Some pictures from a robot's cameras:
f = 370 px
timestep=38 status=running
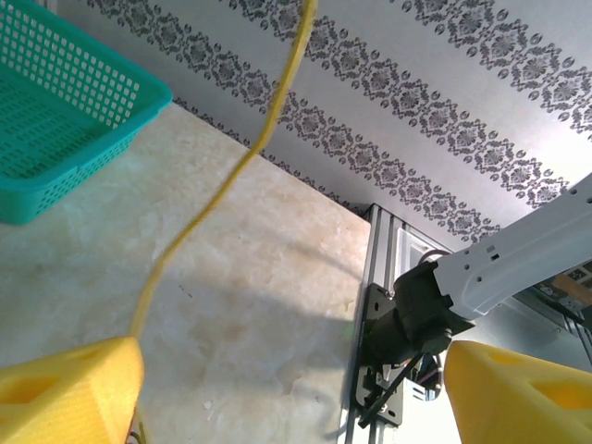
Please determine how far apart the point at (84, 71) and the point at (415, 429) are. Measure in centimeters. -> 63.1 centimetres
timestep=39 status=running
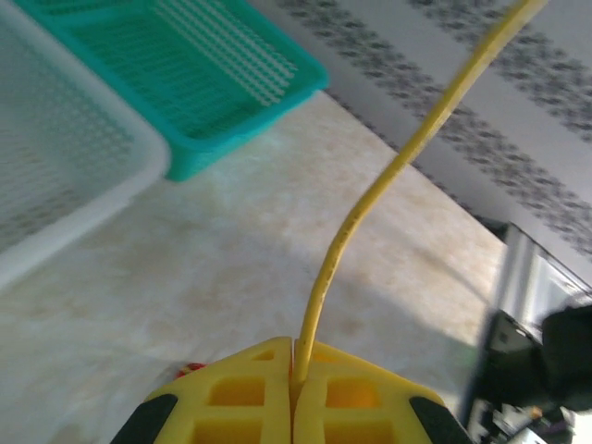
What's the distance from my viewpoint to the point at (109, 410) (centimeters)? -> 28.0 centimetres
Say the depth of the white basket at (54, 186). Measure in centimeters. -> 35.1 centimetres
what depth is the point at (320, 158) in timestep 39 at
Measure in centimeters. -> 54.3 centimetres
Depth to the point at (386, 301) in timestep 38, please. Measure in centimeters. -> 56.0 centimetres
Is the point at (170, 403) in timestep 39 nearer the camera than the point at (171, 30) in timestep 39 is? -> yes
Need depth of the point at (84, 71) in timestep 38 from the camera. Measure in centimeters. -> 48.1 centimetres
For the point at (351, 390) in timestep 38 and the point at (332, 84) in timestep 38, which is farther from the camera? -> the point at (332, 84) in timestep 38
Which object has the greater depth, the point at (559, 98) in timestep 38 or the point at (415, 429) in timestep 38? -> the point at (559, 98) in timestep 38
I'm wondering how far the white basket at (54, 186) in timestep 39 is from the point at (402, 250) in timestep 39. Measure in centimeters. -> 42.2 centimetres
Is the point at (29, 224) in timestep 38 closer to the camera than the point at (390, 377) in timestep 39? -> no
